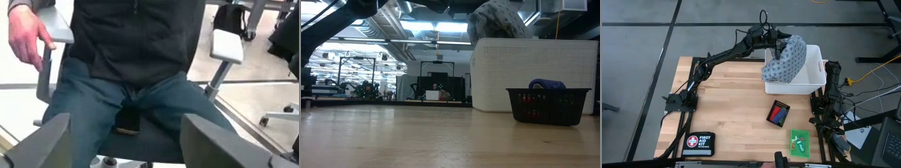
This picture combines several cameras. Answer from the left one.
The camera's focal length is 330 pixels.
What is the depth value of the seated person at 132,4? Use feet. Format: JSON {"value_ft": 2.6}
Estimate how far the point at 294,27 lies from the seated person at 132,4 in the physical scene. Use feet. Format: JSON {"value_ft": 5.2}
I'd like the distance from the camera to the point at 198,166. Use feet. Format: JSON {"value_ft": 0.3}
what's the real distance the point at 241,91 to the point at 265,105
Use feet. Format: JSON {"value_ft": 0.8}
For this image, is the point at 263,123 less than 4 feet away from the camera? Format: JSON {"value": false}
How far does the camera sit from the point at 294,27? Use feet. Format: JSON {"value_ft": 6.8}
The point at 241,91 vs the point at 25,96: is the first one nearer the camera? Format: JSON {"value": false}
